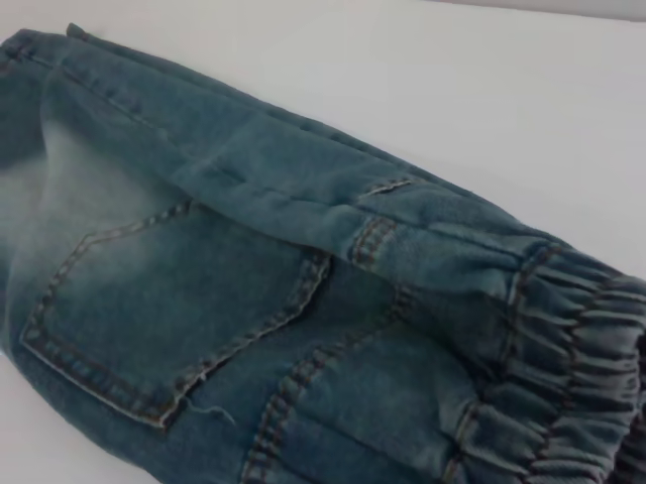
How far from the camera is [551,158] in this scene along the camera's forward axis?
0.299 m

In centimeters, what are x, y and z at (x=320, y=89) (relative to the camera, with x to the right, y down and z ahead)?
(-0.6, -9.6, 37.9)

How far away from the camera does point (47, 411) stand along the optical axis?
1.007 feet

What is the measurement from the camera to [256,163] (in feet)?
1.075

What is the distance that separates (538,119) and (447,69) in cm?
6.7

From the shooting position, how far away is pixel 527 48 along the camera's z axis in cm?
34.2

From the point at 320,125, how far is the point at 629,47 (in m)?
0.167

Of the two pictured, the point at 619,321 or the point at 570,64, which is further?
the point at 570,64

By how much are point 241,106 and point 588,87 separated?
19.2 cm

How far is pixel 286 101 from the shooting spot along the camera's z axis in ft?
1.258

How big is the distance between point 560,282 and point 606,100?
150 millimetres

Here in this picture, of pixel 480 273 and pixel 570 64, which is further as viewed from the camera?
pixel 570 64

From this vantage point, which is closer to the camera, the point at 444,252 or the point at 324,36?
the point at 444,252

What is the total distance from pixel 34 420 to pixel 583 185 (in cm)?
28.9

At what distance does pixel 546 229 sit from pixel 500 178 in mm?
37

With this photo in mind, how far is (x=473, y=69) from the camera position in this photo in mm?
347

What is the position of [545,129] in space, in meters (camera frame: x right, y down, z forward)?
(0.108, -0.057, 0.309)

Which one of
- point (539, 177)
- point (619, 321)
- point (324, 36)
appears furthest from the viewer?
point (324, 36)

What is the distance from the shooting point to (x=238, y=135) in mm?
348

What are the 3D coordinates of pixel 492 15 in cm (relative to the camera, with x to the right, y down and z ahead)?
(9.6, -13.5, 36.5)

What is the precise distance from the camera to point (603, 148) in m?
0.293

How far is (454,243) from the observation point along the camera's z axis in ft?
0.728

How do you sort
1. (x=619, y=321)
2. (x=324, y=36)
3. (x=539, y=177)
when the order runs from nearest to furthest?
1. (x=619, y=321)
2. (x=539, y=177)
3. (x=324, y=36)
